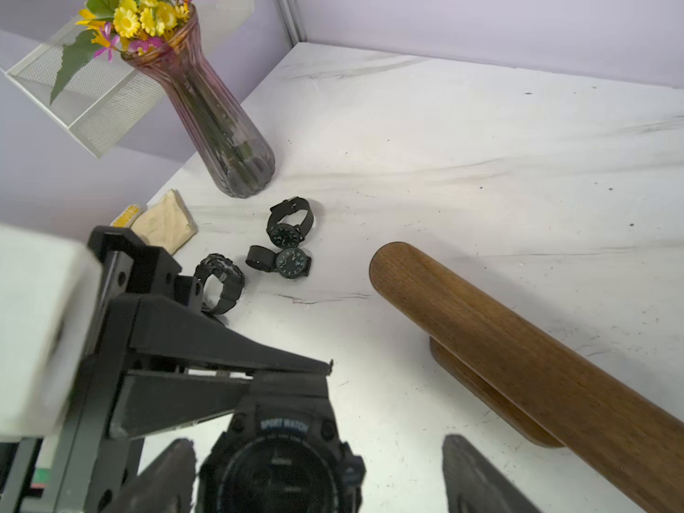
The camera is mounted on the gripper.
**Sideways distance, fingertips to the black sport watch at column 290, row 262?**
left: 3.4 centimetres

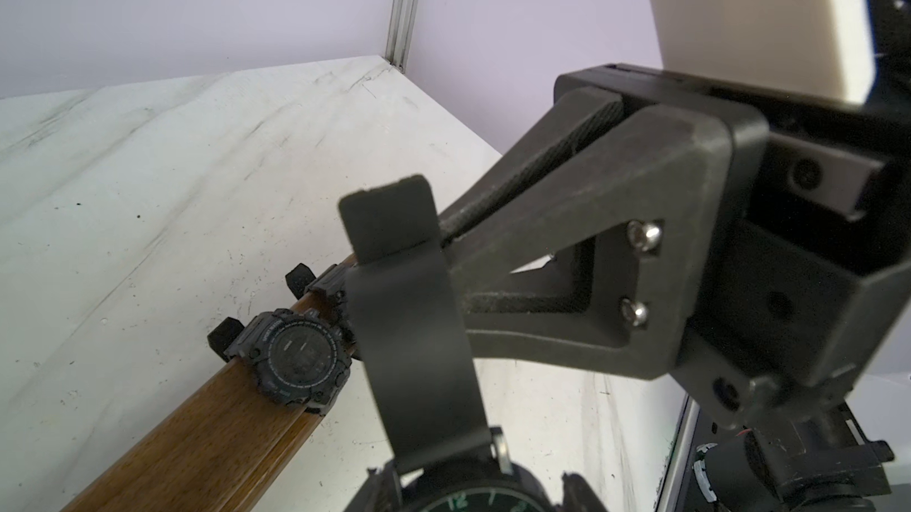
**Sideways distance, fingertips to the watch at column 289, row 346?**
left: 11.1 centimetres

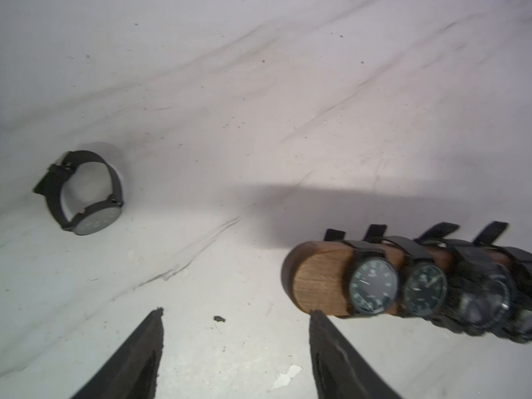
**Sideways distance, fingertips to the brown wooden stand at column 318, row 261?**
right: 5.7 centimetres

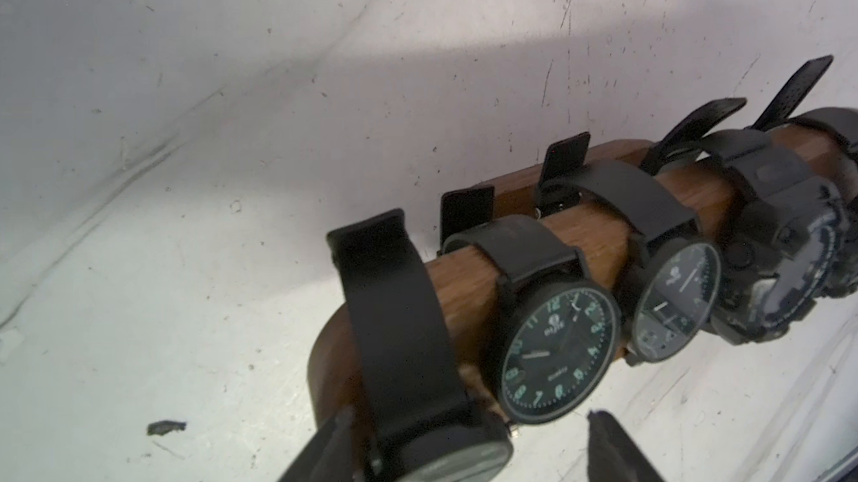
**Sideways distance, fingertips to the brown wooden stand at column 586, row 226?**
right: 3.1 centimetres

